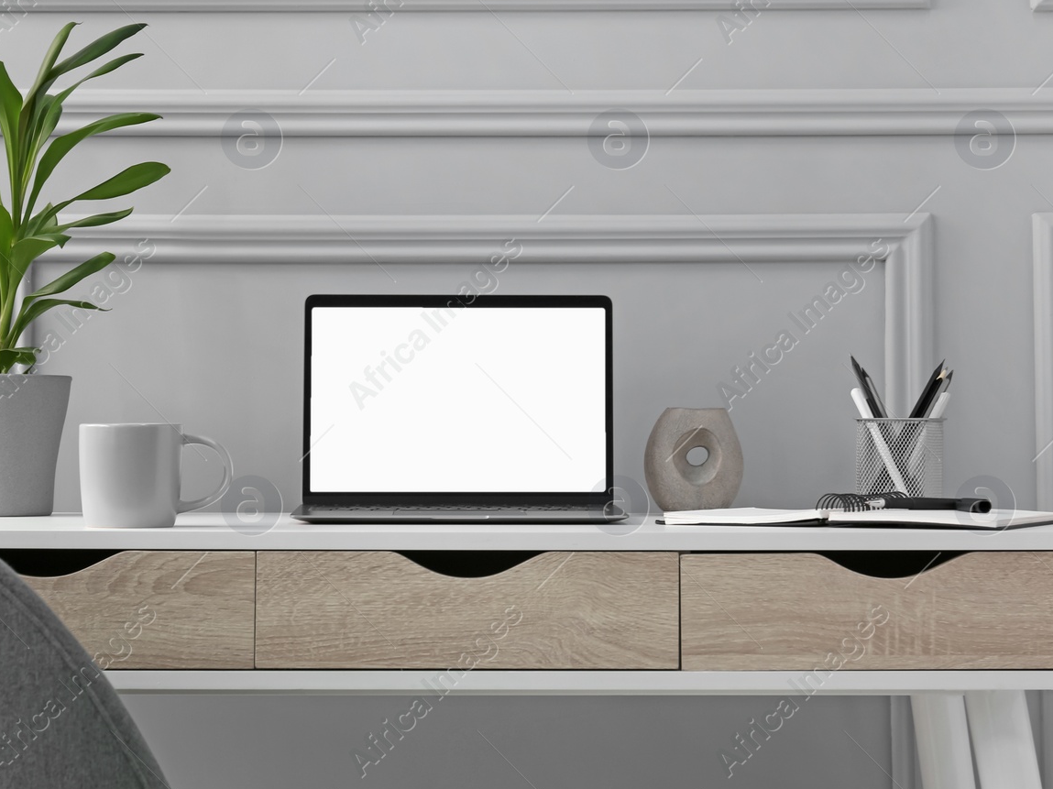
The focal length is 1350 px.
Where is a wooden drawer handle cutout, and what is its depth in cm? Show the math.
Pixel: (890, 562)
Edge pixels: (818, 553), (963, 553)
Size in the image = 963 − 818 = 145 px
Actual size ≈ 12.5 cm
Distance from the camera = focal length × actual size / size in the image = 1350 × 12.5 / 145 = 116.4 cm
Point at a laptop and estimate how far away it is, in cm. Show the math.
Pixel: (457, 408)
Edge pixels: (305, 408), (610, 410)
Size in the image = √((610 − 305)² + (410 − 408)²) = 305 px
Actual size ≈ 29.8 cm
Distance from the camera = focal length × actual size / size in the image = 1350 × 29.8 / 305 = 131.9 cm
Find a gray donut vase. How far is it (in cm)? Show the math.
Pixel: (679, 467)
Edge pixels: (689, 509), (696, 408)
Size in the image = √((696 − 689)² + (509 − 408)²) = 101 px
Actual size ≈ 10.0 cm
Distance from the camera = focal length × actual size / size in the image = 1350 × 10.0 / 101 = 133.7 cm
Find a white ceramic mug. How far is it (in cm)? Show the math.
Pixel: (138, 474)
Edge pixels: (80, 476), (230, 471)
Size in the image = √((230 − 80)² + (476 − 471)²) = 150 px
Actual size ≈ 13.3 cm
Distance from the camera = focal length × actual size / size in the image = 1350 × 13.3 / 150 = 119.7 cm
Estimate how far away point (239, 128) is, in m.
1.489
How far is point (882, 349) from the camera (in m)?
1.479
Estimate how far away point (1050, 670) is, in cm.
113.3
